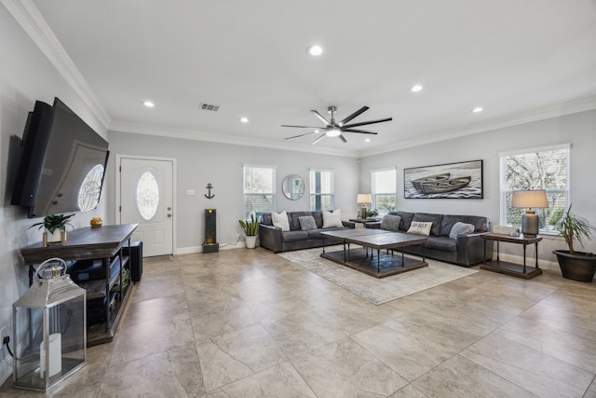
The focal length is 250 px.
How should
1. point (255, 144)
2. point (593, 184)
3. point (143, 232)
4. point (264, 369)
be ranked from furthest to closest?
point (255, 144), point (143, 232), point (593, 184), point (264, 369)

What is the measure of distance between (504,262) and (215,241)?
5.74 m

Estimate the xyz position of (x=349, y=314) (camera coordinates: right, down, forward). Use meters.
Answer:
(0.55, 1.22, 2.67)

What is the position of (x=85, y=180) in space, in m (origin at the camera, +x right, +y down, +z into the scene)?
(-2.42, -0.21, 2.88)

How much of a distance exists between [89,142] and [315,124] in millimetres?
3576

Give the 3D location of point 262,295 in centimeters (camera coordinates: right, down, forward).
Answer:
(-45, 121, 321)

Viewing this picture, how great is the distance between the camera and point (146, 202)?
5211 millimetres

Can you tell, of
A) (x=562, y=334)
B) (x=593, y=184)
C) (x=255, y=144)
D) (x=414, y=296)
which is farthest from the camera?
(x=255, y=144)

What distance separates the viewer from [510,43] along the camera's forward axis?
8.02 feet

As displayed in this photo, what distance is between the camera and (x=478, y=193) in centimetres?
513

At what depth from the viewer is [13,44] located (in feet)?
6.24

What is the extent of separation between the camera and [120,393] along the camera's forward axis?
1.61m

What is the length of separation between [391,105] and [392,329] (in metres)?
3.28

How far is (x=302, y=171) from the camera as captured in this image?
23.0ft

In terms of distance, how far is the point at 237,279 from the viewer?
151 inches

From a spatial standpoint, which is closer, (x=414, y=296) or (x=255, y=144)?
(x=414, y=296)

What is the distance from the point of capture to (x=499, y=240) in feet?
13.5

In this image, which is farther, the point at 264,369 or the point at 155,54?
the point at 155,54

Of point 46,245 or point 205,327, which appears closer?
point 46,245

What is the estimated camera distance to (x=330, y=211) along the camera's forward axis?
725cm

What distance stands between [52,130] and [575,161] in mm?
6625

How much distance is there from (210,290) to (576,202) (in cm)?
569

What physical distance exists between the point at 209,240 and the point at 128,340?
3493 mm
